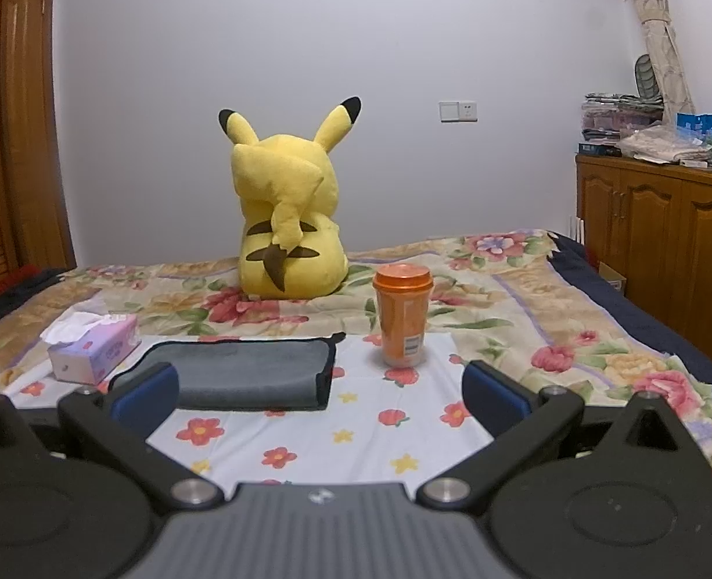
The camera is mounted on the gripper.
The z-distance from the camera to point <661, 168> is 117 cm.
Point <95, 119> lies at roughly 172 cm from the camera.
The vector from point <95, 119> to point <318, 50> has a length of 115 cm.
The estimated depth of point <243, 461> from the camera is 42 cm.
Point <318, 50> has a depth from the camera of 167 cm.
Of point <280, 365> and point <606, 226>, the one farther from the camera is point <606, 226>.
